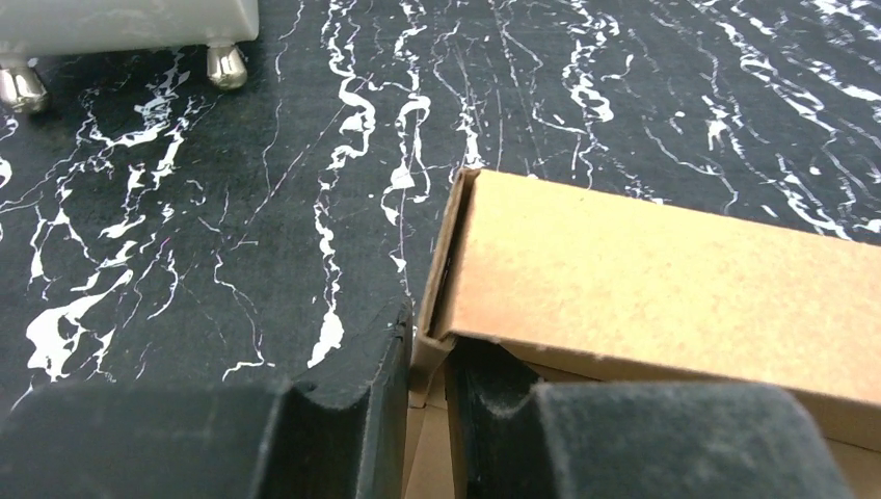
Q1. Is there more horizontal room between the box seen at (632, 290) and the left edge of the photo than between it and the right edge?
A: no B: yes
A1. B

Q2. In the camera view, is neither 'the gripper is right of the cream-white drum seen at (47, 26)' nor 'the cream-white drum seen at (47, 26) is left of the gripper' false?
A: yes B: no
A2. A

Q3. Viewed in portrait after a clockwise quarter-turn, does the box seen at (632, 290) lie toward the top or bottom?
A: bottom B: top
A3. A

